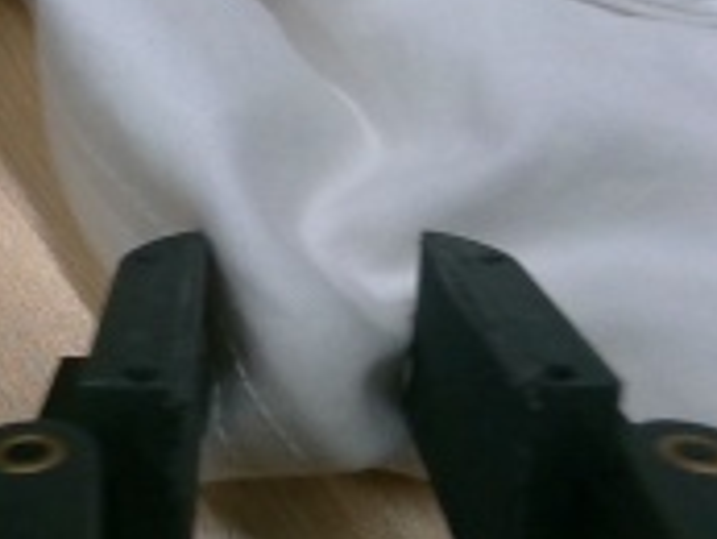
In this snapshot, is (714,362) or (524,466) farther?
(714,362)

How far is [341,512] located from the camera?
0.391 feet

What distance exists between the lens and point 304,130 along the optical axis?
12.3 cm

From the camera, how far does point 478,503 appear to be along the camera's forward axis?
8.4 cm

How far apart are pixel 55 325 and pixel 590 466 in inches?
2.93

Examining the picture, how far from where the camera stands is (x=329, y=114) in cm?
13.1

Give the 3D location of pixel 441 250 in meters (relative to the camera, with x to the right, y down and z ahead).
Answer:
(0.008, -0.002, 0.096)

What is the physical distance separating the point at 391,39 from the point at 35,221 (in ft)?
0.198

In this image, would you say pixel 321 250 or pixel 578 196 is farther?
pixel 578 196

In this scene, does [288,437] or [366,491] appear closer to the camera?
[288,437]

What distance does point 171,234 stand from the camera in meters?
0.104

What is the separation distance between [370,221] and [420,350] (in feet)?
0.083

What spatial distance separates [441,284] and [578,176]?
46mm

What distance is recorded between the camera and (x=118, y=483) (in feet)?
0.226

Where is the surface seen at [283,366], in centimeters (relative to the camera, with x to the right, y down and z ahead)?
(-0.8, 1.0, 9.2)

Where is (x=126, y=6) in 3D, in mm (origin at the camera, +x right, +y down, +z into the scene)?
(-29, -33, 110)

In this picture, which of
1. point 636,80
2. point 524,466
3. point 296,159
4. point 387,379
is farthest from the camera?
point 636,80

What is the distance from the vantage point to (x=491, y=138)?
128mm

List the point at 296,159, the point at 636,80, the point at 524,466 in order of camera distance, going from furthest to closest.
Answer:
the point at 636,80
the point at 296,159
the point at 524,466

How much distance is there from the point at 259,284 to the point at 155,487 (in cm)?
2.9

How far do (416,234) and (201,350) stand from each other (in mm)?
44

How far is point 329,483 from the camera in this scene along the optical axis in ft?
0.389

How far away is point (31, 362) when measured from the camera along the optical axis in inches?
4.58
